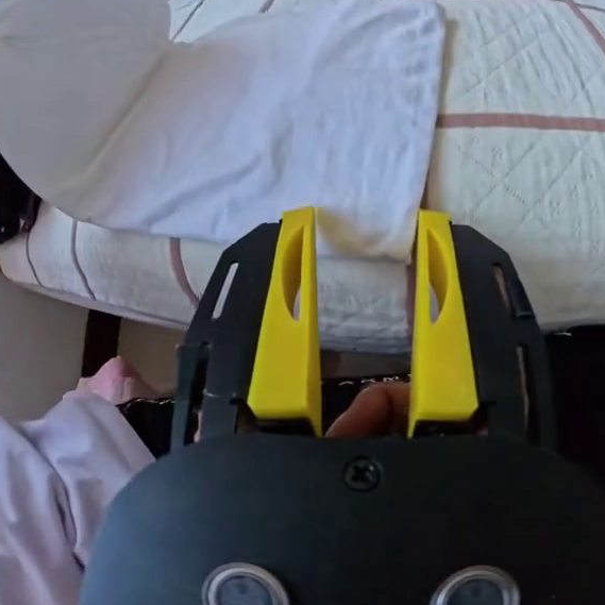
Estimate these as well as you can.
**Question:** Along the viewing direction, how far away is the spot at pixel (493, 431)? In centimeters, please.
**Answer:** 5.4 centimeters

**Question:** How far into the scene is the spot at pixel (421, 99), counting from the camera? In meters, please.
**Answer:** 0.166 meters

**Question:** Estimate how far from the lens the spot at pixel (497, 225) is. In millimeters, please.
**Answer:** 147 millimeters

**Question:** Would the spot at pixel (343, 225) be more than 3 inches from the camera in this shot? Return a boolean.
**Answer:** True

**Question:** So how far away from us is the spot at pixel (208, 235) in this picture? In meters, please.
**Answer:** 0.223 meters

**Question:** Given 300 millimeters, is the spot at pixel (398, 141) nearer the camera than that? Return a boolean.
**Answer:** True

